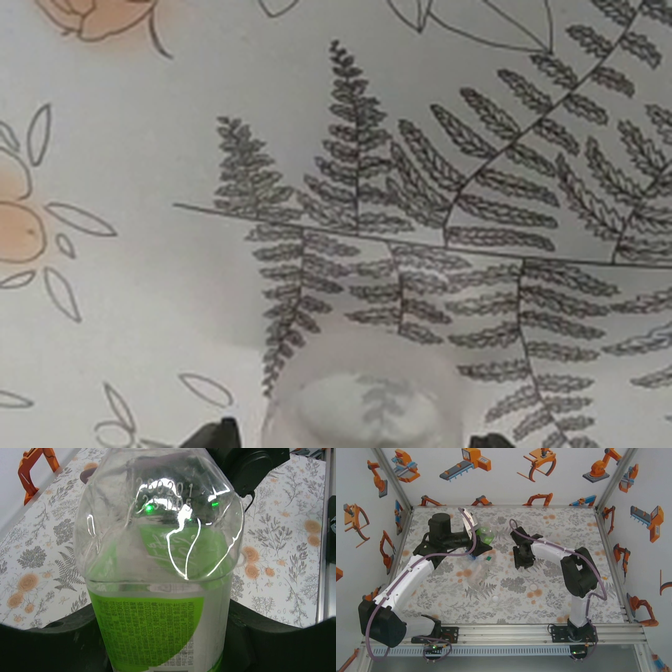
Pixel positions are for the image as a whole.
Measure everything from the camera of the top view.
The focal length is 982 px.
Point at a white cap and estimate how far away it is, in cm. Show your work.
Position in the image: (359, 407)
Endpoints: (264, 428), (461, 428)
Span in the image = 461 - 264 = 197 px
Real span ≈ 3.4 cm
Depth = focal length × real span / span in the image = 982 × 3.4 / 197 = 16.9 cm
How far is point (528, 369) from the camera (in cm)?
15.9
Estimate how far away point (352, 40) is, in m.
0.132
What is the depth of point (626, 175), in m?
0.139
